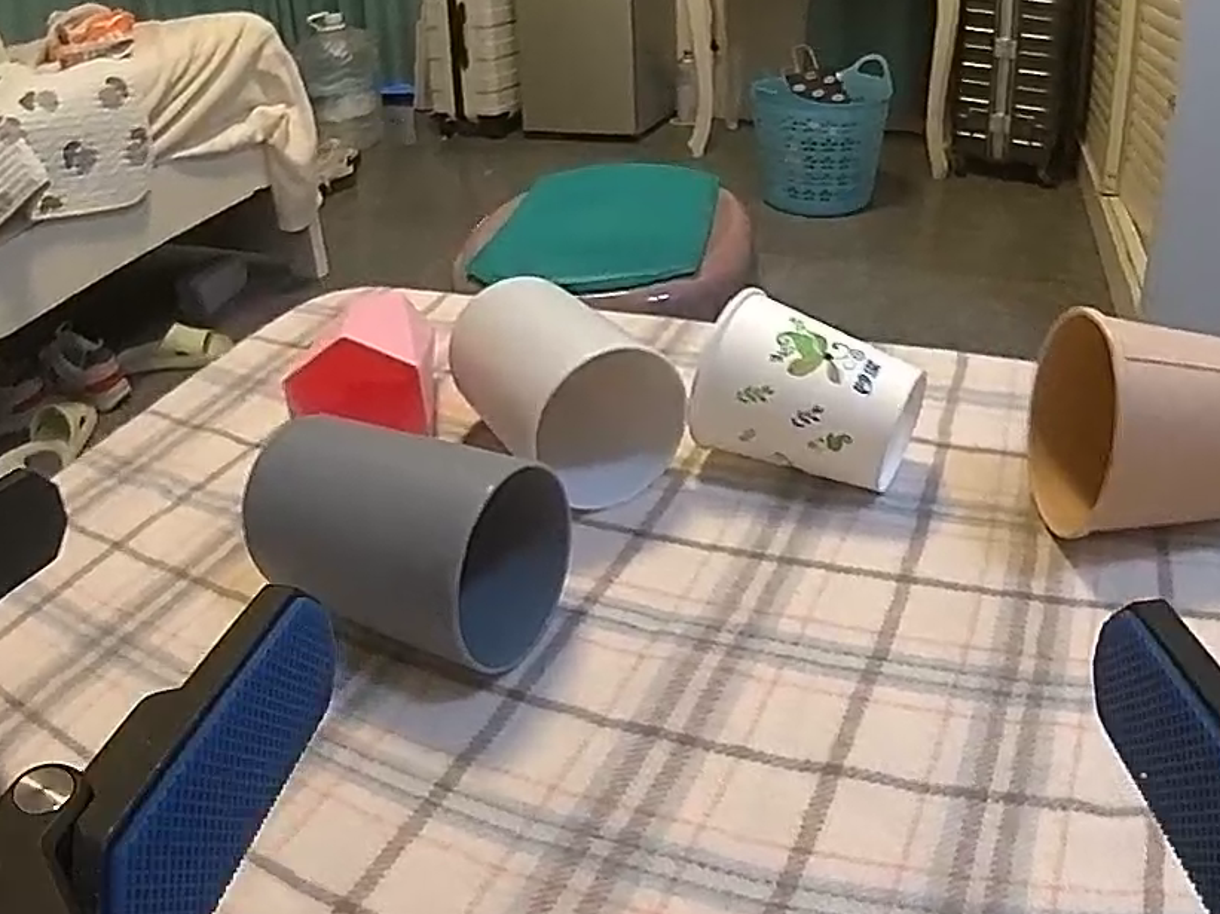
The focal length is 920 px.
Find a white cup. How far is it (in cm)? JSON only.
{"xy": [566, 391], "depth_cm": 34.0}
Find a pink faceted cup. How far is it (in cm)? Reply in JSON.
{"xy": [367, 364], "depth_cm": 36.2}
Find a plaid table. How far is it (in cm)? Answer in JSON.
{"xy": [868, 821], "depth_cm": 22.9}
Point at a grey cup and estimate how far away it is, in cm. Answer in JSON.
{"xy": [409, 541], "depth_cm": 25.6}
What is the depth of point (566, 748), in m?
0.255
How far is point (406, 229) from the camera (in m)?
2.160
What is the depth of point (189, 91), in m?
1.402
